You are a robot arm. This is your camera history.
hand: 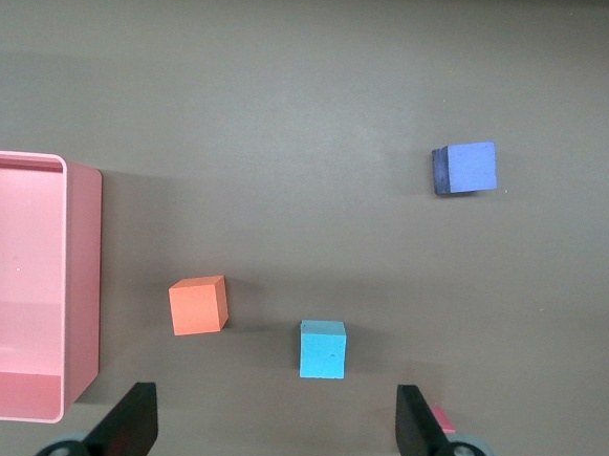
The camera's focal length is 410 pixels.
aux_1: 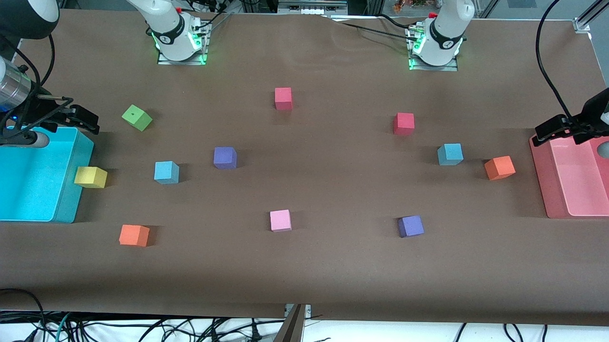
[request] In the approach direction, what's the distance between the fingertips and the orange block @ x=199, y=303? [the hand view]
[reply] 34.9 cm
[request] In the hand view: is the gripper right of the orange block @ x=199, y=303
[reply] Yes
